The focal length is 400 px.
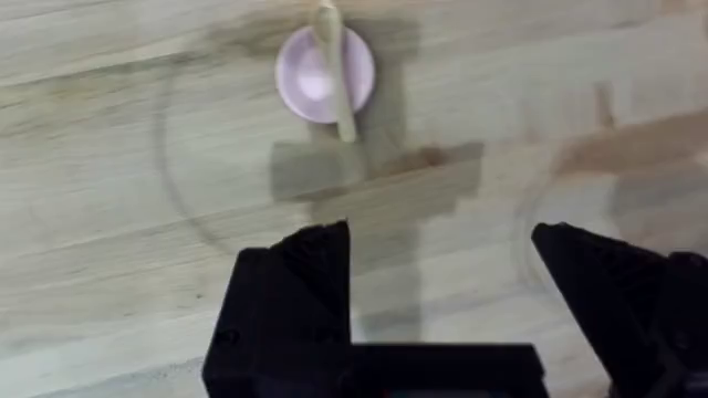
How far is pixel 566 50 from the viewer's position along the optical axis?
35.5 centimetres

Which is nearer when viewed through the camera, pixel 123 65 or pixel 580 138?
pixel 123 65

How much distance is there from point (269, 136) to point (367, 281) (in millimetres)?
166

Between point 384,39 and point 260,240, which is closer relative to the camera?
point 384,39

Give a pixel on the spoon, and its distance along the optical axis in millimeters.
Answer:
[333, 67], 324 millimeters

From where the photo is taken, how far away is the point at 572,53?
35.6 cm

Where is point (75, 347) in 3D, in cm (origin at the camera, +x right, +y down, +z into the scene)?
(-25.9, 13.6, 37.9)

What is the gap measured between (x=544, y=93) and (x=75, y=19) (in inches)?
15.50

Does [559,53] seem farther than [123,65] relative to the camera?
Yes

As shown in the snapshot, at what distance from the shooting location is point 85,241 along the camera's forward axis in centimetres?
35.5

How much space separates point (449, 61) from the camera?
34.7cm

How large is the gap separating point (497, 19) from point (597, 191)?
0.194m

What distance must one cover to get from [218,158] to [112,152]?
87mm

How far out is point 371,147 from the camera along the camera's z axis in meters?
0.360

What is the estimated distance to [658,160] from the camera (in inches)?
15.44

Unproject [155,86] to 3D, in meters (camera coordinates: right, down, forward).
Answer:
(-0.160, -0.095, 0.329)

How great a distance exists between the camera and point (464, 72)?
1.152ft

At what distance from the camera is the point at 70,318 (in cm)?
37.1
